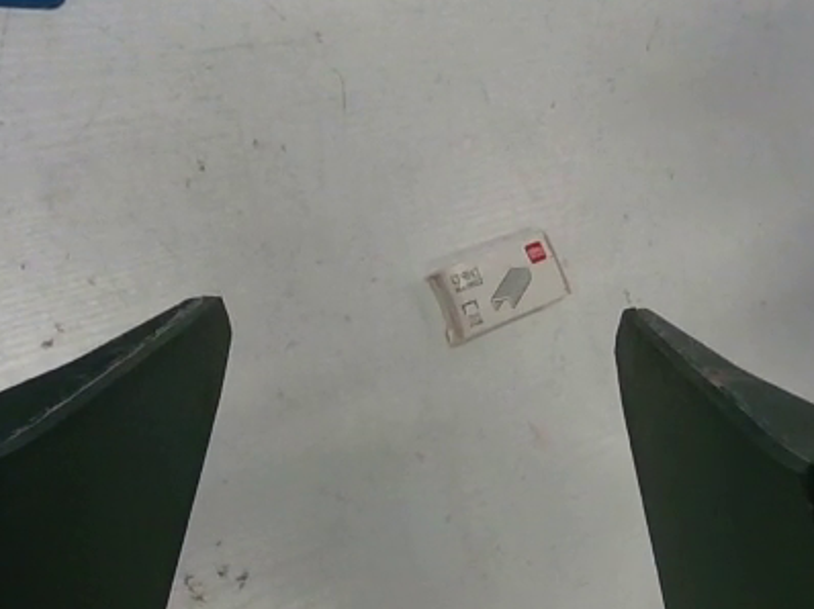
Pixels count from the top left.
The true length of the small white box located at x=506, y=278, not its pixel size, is 5.6 cm.
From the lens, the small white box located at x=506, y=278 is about 34.4 cm away.
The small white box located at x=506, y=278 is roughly 3.4 cm across.
